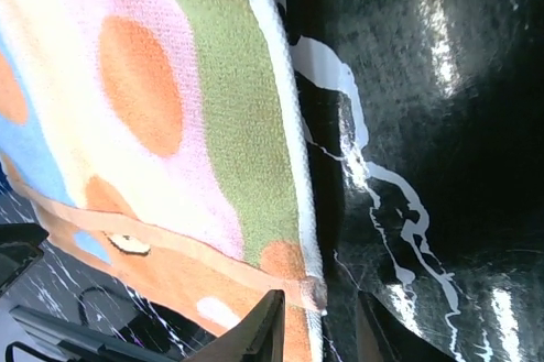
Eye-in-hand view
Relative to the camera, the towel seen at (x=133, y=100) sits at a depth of 161 mm.
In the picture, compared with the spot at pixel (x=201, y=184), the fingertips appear lower.
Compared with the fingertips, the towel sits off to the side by 70 mm to the left.
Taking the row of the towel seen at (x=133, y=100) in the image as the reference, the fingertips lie below it.
